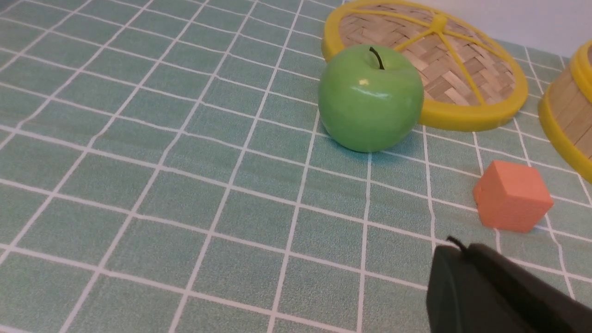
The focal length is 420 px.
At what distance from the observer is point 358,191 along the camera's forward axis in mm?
303

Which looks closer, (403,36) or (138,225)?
(138,225)

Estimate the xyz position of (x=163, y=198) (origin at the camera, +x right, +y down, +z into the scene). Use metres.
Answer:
(-0.085, 0.017, 0.262)

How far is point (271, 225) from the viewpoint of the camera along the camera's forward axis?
0.870 feet

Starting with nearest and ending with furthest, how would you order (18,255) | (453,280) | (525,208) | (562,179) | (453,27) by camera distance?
(453,280)
(18,255)
(525,208)
(562,179)
(453,27)

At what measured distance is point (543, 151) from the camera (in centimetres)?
38.9

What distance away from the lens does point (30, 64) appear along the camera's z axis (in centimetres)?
32.2

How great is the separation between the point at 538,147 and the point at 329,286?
26.7 cm

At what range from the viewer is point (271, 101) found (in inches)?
14.00

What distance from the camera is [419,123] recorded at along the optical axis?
1.234 ft

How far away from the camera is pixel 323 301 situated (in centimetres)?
23.7

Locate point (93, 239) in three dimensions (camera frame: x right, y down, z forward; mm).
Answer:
(-114, 38, 233)

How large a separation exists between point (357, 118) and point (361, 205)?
6.1cm

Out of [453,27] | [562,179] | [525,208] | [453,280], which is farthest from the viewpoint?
[453,27]

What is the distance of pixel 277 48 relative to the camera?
41.8cm

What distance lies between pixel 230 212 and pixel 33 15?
270 millimetres

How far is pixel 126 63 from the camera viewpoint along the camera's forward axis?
35.0cm

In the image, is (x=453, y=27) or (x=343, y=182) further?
(x=453, y=27)

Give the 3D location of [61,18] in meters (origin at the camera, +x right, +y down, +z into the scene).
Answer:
(-0.211, -0.137, 0.374)

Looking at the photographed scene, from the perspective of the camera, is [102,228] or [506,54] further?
[506,54]

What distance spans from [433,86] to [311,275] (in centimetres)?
22.7

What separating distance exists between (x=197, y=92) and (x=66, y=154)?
112 millimetres

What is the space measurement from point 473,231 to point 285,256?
5.57 inches
